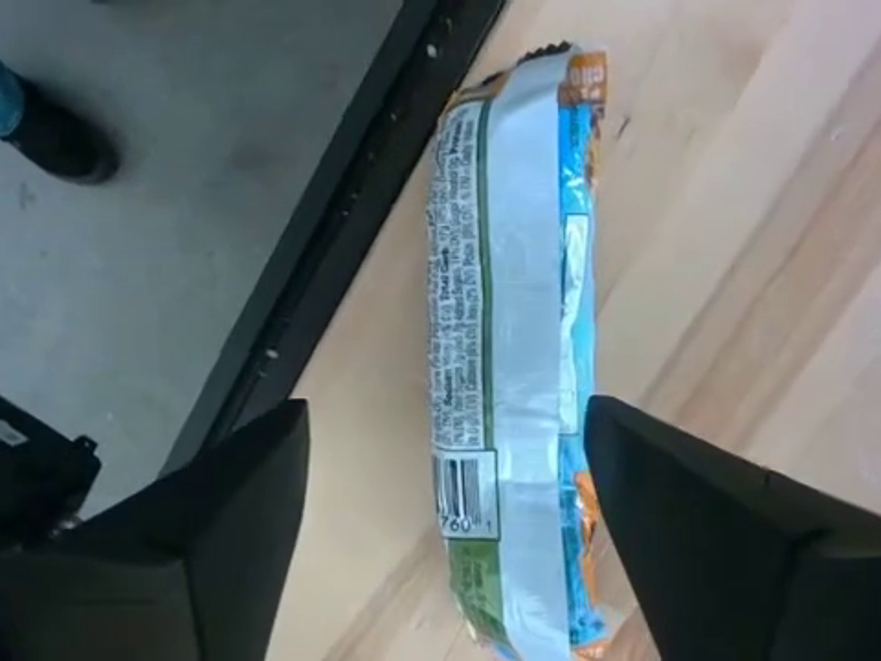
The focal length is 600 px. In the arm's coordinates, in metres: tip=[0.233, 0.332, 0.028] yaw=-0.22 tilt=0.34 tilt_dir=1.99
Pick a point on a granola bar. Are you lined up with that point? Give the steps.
Granola bar: pixel (514, 349)
Where the gripper would land: (469, 415)
Error right in the picture: about 0.008 m
Error up in the picture: about 0.014 m
Picture right, in the arm's axes = (cos(yaw), sin(yaw)) = (cos(-0.22), sin(-0.22)) = (0.976, -0.218)
Picture up, in the arm's axes = (-sin(yaw), cos(yaw)) = (0.218, 0.976)
Move = error right * picture right + error up * picture up = 0.008 * (0.976, -0.218) + 0.014 * (0.218, 0.976) = (0.011, 0.012) m
Target = tip + move = (0.233, 0.332) + (0.011, 0.012) = (0.244, 0.344) m
Distance to move = sqrt(0.011^2 + 0.012^2) = 0.016 m
Lined up (within 0.02 m)? 0.016 < 0.02, so yes
